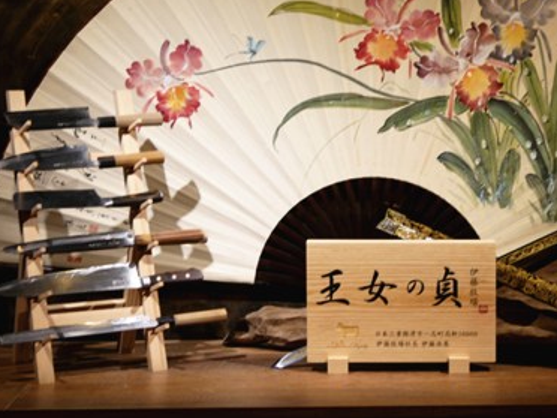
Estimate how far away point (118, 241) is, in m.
2.333
